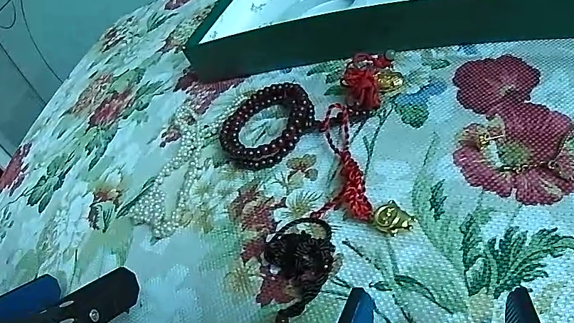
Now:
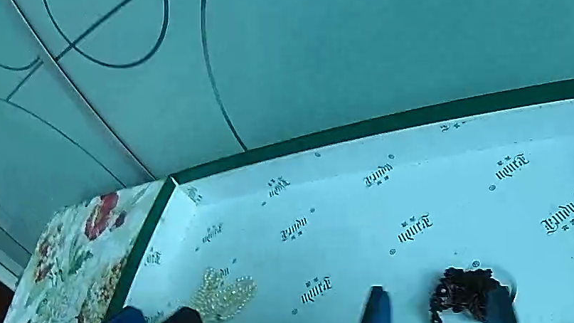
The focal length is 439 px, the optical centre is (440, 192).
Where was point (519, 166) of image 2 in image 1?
out of view
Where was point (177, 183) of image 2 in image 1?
out of view
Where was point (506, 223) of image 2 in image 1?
out of view
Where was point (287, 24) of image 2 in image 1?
out of view
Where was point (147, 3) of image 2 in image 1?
out of view
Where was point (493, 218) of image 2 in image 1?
out of view
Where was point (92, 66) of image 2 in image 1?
out of view
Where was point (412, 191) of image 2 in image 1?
out of view
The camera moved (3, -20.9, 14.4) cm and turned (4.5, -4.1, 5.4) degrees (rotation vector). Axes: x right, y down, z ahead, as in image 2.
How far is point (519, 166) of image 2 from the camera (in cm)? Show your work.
Match in image 1: out of view, so can't triangulate
Estimated depth ≈ 22.4 cm
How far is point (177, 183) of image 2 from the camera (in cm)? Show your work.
Match in image 1: out of view, so can't triangulate
Estimated depth ≈ 27.7 cm
